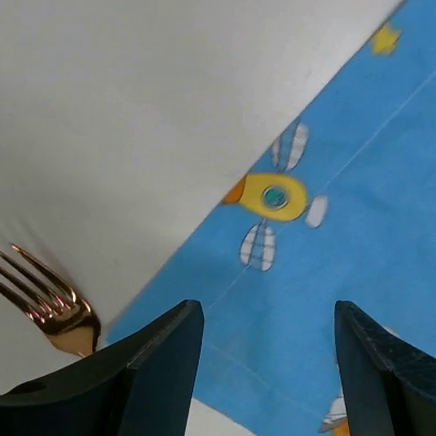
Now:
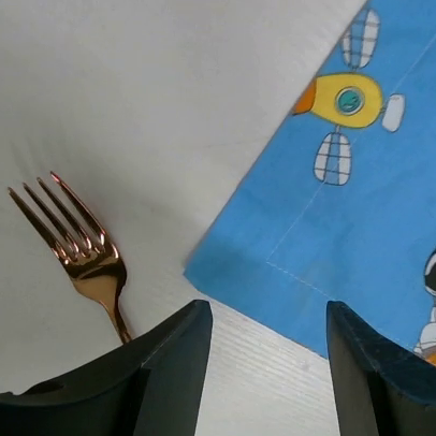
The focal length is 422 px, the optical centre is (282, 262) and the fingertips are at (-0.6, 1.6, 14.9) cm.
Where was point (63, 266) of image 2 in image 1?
[38, 326]
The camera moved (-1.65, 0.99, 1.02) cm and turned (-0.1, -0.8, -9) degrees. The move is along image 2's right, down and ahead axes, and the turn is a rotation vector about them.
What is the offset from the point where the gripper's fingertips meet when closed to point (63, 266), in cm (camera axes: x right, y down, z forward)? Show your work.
Match in image 1: (38, 326)
Lens distortion: small, but the point shifts too little to triangulate reliably
Depth by eye ≈ 17.6 cm
Right of the camera = (x − centre x) × depth / focal length = (63 − 282) × 17.6 / 422 = -9.1 cm
Down from the camera = (y − centre y) × depth / focal length = (266 − 262) × 17.6 / 422 = 0.2 cm
From the fingertips = (right, down, depth) − fingertips = (-9.1, 0.2, 17.6) − (-0.6, 1.6, 14.9) = (-8.5, -1.4, 2.7) cm
Between the fingers? no
